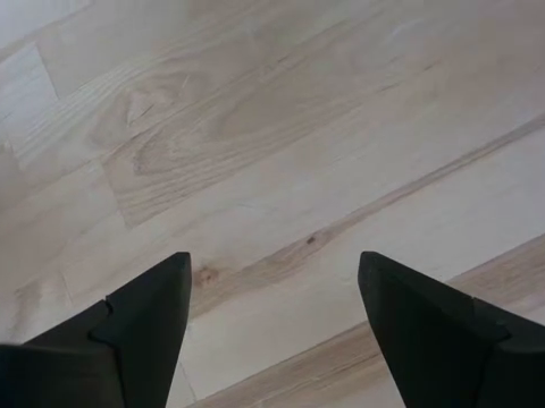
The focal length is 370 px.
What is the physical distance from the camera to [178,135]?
0.201 m

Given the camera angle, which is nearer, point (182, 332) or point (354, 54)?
point (182, 332)

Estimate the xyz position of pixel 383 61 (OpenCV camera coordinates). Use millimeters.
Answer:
(57, -74, 195)

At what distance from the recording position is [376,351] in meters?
0.173

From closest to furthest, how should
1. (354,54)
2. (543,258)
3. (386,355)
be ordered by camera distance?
(386,355)
(543,258)
(354,54)

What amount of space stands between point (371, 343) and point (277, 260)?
5.8 centimetres

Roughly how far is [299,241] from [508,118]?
11.6 centimetres

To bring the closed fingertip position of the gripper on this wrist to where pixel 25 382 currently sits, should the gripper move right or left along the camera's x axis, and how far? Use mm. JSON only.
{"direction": "left", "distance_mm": 27}

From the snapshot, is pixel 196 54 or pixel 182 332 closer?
pixel 182 332

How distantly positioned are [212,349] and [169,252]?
54 mm

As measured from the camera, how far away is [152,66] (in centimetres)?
21.0

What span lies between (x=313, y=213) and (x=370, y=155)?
41 millimetres

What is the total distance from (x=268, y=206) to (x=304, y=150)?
35 millimetres

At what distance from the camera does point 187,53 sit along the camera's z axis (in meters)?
0.209

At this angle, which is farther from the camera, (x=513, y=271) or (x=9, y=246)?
(x=9, y=246)

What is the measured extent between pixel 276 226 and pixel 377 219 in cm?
4.9

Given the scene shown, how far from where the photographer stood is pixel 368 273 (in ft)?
0.337

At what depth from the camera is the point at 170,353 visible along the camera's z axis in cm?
8.3

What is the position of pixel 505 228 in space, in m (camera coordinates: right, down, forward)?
(0.107, 0.011, 0.176)

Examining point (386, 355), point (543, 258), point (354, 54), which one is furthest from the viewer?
point (354, 54)

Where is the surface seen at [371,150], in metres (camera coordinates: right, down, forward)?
(0.049, -0.027, 0.188)

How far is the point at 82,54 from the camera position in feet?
0.713

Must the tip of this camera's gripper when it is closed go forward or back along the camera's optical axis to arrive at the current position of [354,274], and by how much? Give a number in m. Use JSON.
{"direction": "forward", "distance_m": 0.070}

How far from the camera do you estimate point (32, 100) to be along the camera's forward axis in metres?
0.216

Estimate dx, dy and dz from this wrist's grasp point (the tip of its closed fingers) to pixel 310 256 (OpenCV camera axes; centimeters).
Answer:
(1.7, 0.6, 7.3)

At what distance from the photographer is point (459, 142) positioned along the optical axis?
0.184 metres

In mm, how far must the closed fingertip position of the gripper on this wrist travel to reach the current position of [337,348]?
86
